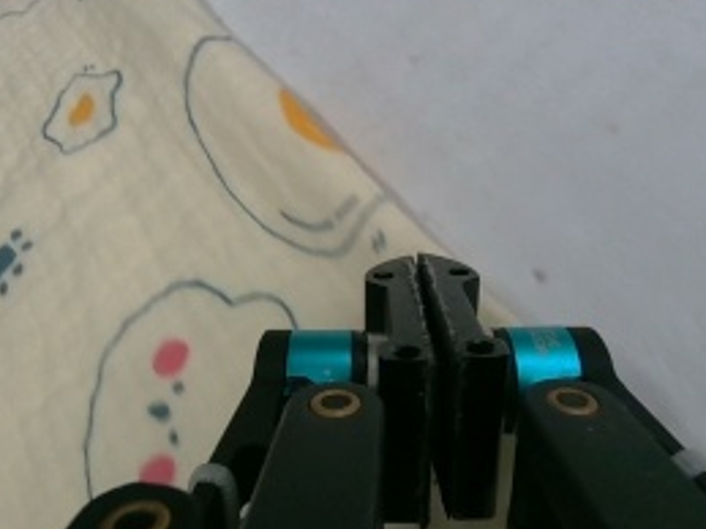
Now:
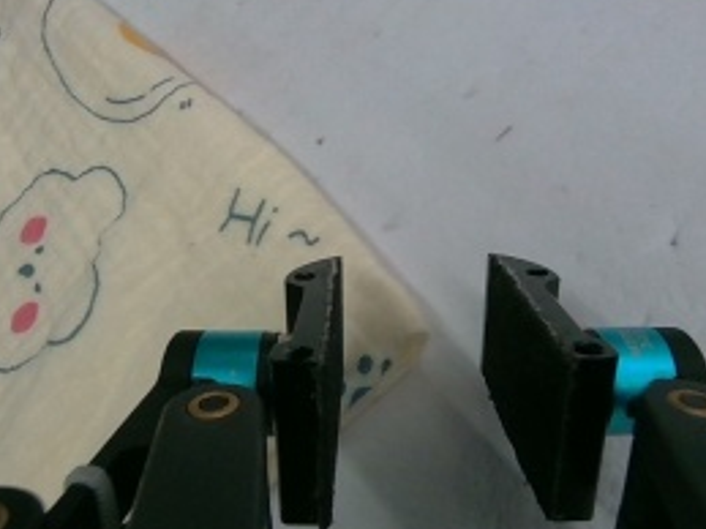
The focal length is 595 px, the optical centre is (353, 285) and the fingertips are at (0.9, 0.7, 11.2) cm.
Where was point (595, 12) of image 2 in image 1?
out of view
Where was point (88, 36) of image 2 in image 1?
[249, 120]
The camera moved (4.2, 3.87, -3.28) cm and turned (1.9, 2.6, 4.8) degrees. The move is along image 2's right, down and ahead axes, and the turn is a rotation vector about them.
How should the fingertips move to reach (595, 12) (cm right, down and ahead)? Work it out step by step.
Match in image 1: out of view, so can't triangulate
Depth by eye ≈ 13.8 cm
Right of the camera = (x - centre x) * depth / focal length = (595 - 353) * 13.8 / 595 = 5.6 cm
Down from the camera = (y - centre y) * depth / focal length = (12 - 285) * 13.8 / 595 = -6.3 cm
Offset = (right, down, depth) - fingertips = (5.6, -6.3, 13.8) - (0.9, 0.7, 11.2) = (4.7, -7.0, 2.6) cm
Between the fingers? no
